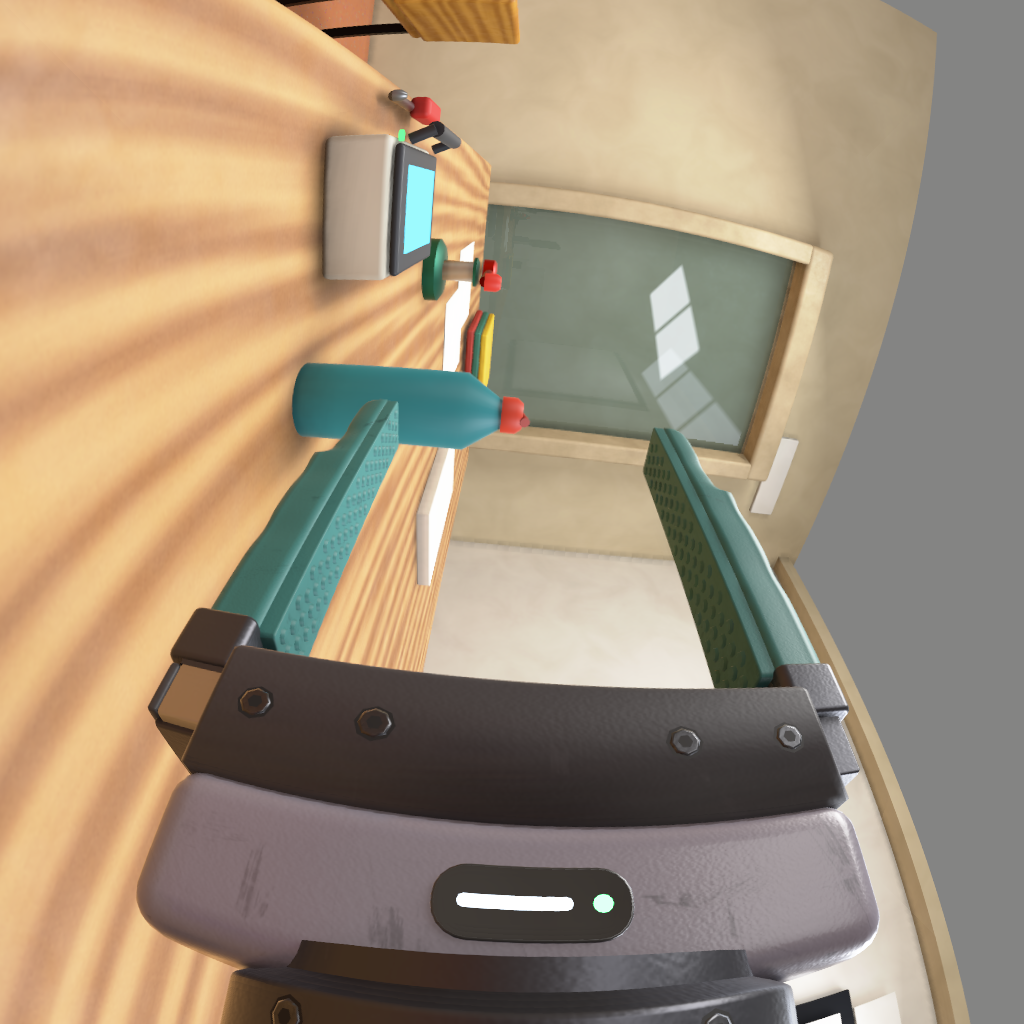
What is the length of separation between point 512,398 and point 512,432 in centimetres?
2.6

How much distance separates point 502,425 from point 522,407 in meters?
0.020

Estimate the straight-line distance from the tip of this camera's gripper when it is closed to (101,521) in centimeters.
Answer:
17.5

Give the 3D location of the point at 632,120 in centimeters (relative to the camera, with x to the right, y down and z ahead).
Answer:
(62.6, -203.5, 215.4)

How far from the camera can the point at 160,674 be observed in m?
0.215

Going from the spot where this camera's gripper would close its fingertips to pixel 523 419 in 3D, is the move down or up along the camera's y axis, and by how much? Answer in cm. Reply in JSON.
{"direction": "up", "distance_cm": 4.5}

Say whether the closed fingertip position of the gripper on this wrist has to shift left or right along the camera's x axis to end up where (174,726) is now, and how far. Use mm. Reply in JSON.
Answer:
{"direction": "left", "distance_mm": 52}

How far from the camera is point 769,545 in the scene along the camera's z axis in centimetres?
363.4

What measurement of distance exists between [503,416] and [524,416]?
0.016m

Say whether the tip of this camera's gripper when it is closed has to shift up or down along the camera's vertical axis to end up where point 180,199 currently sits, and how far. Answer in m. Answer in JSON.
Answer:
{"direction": "up", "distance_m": 0.121}

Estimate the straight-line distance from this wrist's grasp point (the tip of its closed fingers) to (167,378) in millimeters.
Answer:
176

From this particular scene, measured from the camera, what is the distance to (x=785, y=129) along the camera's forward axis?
2.073 meters

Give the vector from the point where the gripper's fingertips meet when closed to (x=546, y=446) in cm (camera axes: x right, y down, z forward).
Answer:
(19.8, -35.8, 288.3)

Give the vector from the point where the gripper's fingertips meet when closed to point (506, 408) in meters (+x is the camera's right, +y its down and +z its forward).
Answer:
(-0.008, -0.052, 0.218)

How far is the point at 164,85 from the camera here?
0.447 ft

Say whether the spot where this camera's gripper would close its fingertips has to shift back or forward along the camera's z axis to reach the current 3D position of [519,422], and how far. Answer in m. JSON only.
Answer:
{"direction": "forward", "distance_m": 0.222}

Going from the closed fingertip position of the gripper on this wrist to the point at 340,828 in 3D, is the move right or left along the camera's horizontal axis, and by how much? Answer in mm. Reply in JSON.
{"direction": "left", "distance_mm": 21}

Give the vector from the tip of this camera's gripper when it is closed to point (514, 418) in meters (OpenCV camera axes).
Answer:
(-0.002, -0.045, 0.219)

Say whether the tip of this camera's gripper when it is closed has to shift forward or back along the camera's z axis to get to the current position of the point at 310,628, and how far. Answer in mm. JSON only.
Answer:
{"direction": "back", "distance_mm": 73}

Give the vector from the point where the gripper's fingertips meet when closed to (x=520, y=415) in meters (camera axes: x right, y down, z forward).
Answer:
(0.002, -0.048, 0.221)
